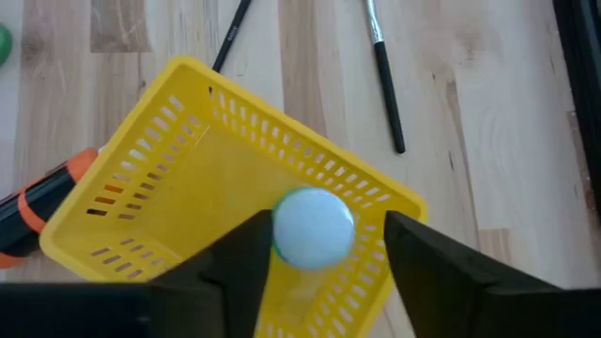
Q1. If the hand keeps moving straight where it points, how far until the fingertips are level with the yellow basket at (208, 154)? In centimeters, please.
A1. 9.8 cm

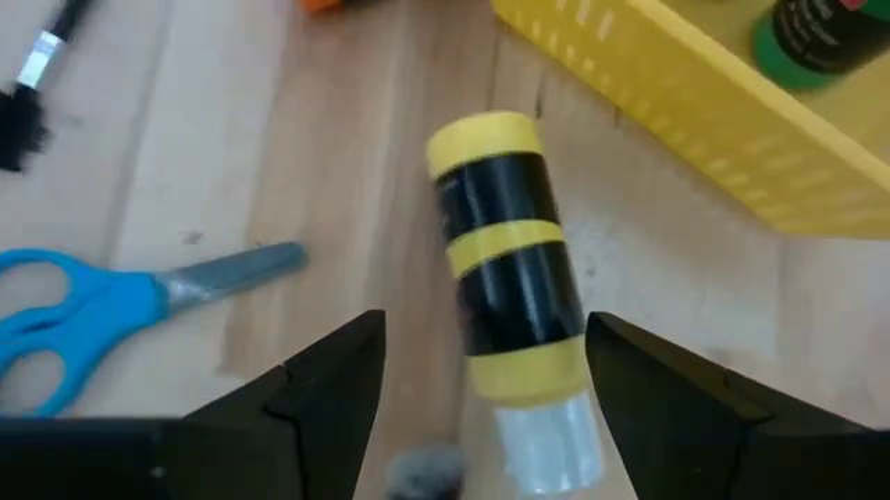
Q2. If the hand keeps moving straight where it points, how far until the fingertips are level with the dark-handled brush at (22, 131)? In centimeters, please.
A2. 6.5 cm

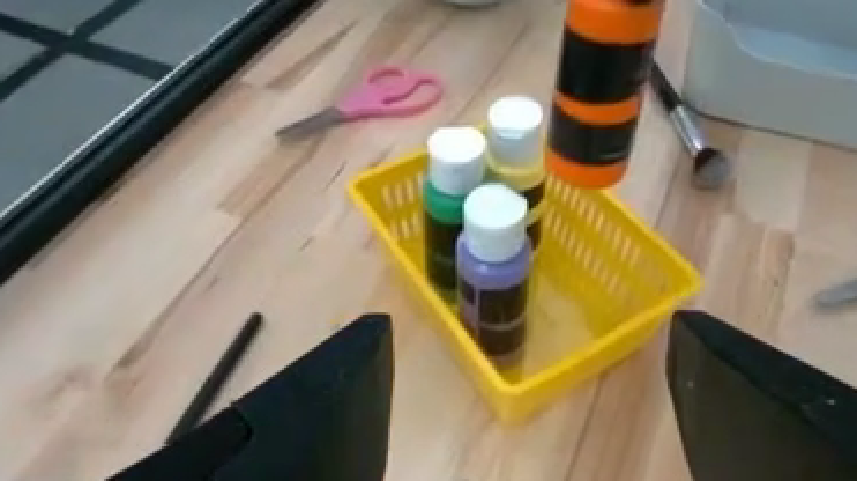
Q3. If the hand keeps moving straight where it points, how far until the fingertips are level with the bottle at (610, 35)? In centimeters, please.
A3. 16.0 cm

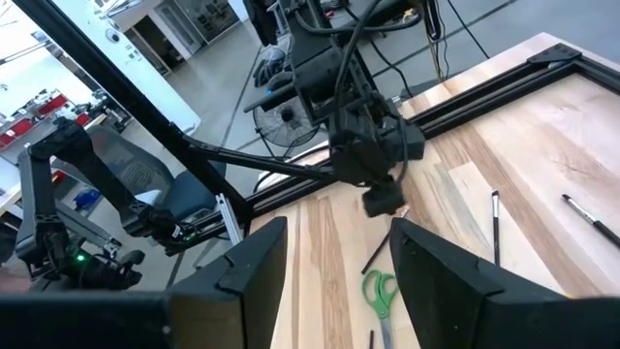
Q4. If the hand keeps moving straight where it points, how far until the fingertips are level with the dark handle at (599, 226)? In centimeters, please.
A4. 23.2 cm

